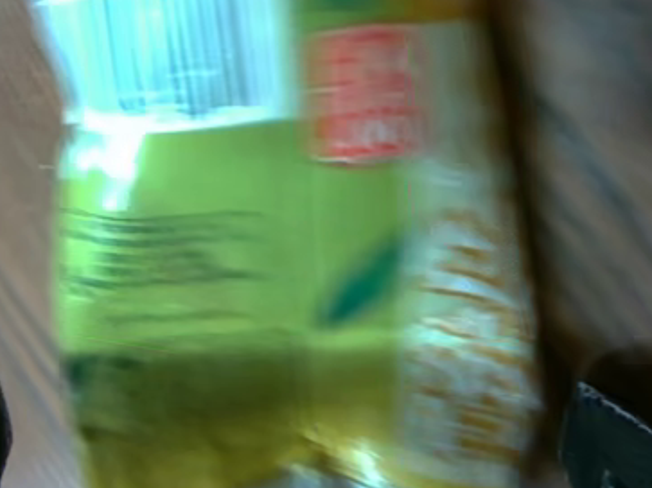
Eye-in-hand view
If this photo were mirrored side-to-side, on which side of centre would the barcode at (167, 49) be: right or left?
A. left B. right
B.
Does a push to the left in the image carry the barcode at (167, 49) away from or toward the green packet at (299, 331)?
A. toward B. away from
B.
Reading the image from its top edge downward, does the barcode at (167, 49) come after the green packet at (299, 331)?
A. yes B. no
B.
